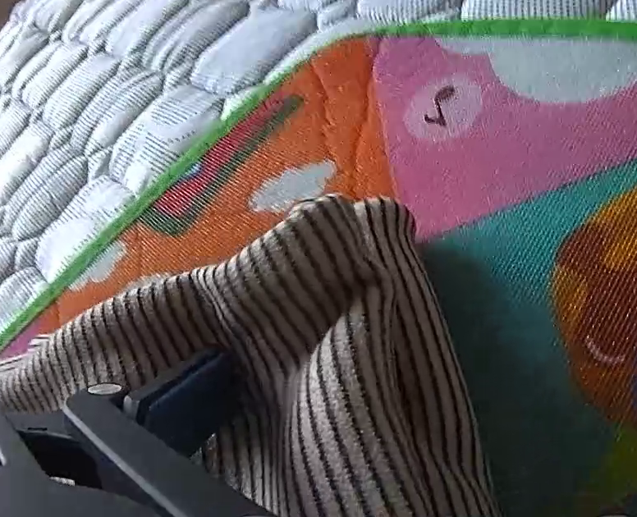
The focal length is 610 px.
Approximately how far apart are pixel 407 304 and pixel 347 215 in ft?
0.09

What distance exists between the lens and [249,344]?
141mm

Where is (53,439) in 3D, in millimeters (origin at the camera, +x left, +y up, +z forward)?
(41, -27, 84)

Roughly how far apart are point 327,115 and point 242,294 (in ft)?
0.43

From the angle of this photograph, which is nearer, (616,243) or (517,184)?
(616,243)

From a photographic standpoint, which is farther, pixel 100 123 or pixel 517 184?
pixel 100 123

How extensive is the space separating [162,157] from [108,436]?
0.25 m

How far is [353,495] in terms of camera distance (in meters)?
0.12

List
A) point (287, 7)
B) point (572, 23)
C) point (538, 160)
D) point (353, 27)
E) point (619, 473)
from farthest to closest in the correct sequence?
point (287, 7) > point (353, 27) > point (572, 23) > point (538, 160) > point (619, 473)

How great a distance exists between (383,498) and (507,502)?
55 mm

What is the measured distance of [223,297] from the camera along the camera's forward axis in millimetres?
146

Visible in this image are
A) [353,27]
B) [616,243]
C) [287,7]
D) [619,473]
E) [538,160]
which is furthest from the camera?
[287,7]

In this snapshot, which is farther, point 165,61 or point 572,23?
point 165,61

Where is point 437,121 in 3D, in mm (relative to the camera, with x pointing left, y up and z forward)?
(-44, 51, 221)

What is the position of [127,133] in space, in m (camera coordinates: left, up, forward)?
(0.114, 0.070, 0.343)

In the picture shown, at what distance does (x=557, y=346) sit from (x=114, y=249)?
0.21 m

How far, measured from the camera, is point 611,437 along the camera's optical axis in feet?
0.47

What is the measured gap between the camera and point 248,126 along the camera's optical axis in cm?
27.6

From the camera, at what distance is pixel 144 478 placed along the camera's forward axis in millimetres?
72

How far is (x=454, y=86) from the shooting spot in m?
0.23

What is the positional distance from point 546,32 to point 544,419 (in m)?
0.15

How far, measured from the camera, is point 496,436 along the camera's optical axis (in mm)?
159

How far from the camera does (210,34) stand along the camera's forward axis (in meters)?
0.36
